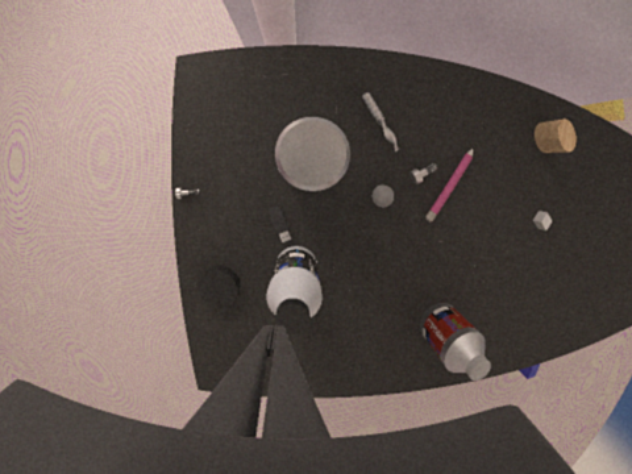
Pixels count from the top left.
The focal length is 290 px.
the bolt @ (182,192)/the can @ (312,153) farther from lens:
The bolt
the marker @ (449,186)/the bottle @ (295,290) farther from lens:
The marker
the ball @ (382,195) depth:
34cm
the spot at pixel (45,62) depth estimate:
93cm
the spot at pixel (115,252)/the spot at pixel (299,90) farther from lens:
The spot at pixel (115,252)
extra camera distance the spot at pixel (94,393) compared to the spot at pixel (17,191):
31cm
